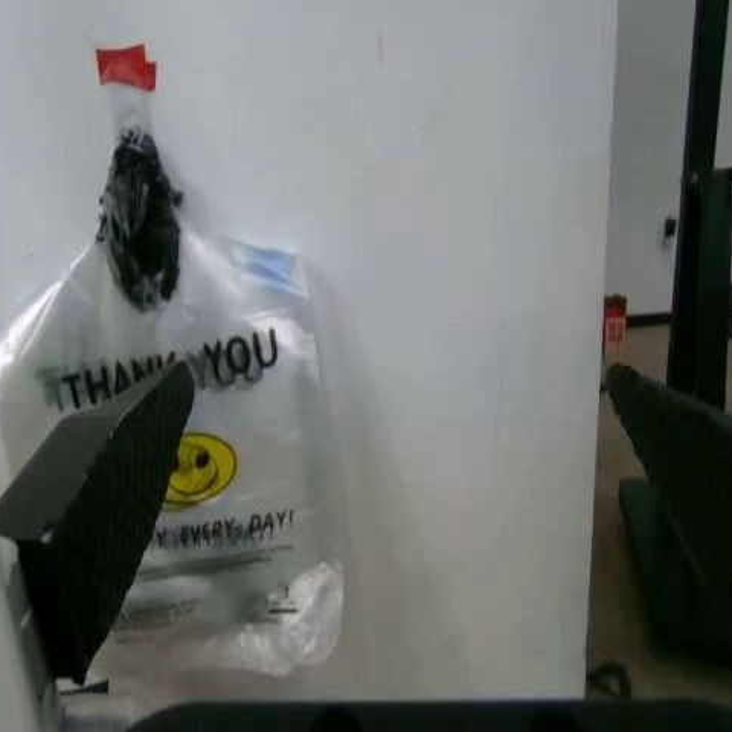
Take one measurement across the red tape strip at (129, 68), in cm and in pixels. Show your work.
Physical size ≈ 5.9 cm
Endpoints: (98, 68), (156, 68)
Size in pixels = 156 - 98 = 58 px
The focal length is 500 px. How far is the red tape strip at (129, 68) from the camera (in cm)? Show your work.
Depth = focal length × physical size / size in pixels = 500 × 5.9 / 58 = 50.9 cm
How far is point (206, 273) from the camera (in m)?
0.512
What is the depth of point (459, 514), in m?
0.602
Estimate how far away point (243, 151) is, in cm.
52.1
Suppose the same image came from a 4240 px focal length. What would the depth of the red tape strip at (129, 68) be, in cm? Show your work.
Depth = focal length × physical size / size in pixels = 4240 × 5.9 / 58 = 431.3 cm
